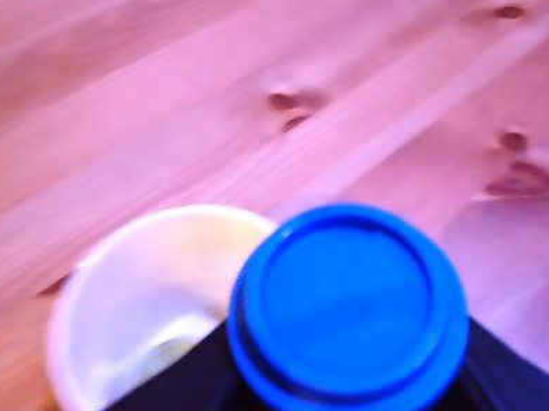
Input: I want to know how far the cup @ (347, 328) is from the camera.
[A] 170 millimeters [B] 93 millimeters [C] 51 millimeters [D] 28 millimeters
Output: B
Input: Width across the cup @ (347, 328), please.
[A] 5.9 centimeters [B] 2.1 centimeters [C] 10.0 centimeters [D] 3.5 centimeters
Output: D
